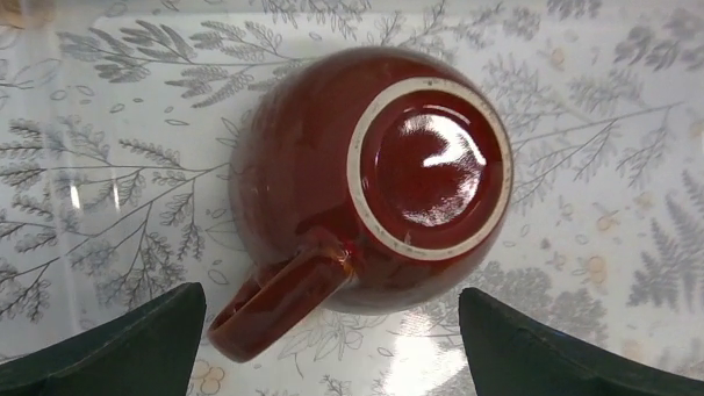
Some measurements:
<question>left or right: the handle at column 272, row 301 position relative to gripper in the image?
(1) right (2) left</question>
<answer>2</answer>
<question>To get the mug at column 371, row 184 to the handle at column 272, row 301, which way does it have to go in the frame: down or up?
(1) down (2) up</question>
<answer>1</answer>
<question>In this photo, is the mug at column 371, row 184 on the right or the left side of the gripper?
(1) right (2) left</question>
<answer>1</answer>
